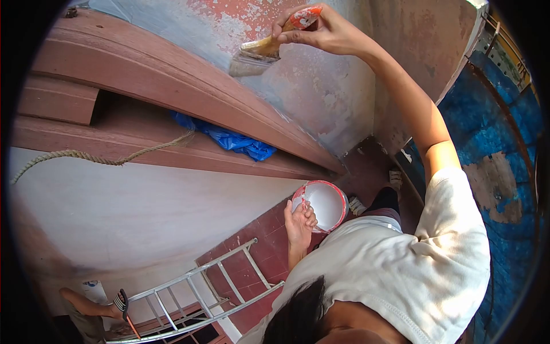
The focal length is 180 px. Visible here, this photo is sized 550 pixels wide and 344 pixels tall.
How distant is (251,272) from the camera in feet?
5.262

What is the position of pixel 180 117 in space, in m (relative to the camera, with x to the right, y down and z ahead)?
(-0.152, -0.085, 0.229)

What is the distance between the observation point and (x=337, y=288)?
179 millimetres

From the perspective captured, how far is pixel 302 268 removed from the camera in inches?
11.04

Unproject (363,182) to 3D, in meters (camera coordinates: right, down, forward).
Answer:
(0.666, 0.074, 1.301)

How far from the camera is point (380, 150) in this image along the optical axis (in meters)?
1.186

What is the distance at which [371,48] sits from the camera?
15.7cm

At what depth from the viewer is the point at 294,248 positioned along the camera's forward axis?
1.273ft

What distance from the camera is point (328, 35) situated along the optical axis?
0.517 ft

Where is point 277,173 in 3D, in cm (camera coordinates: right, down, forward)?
(-0.6, 0.2, 49.3)

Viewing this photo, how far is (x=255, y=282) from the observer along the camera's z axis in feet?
5.188

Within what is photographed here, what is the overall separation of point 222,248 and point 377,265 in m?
2.020

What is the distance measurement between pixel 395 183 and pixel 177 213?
4.446 ft

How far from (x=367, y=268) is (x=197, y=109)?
0.944 feet

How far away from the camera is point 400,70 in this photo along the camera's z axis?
0.552ft

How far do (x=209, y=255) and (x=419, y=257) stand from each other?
7.839 feet

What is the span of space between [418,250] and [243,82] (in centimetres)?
39.7
